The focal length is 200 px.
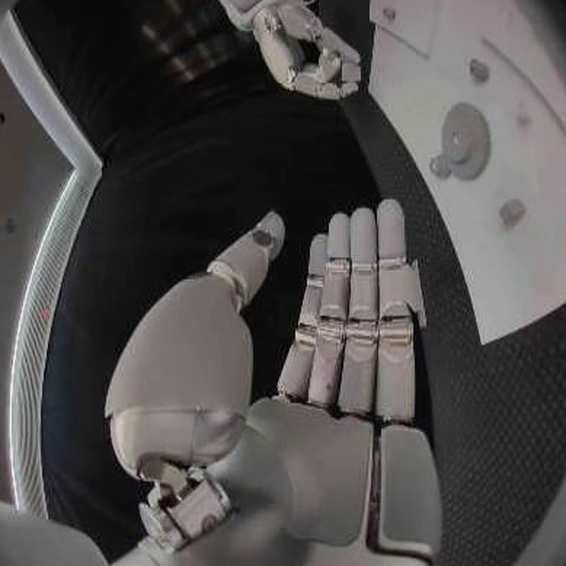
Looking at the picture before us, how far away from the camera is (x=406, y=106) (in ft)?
0.673

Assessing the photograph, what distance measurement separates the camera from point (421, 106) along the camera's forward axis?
0.582 ft

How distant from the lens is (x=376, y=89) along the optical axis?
269 mm

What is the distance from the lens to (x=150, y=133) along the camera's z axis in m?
1.111

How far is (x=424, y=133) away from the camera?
188 mm

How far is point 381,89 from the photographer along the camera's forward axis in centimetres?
25.1

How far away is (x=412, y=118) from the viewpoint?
20.2 centimetres
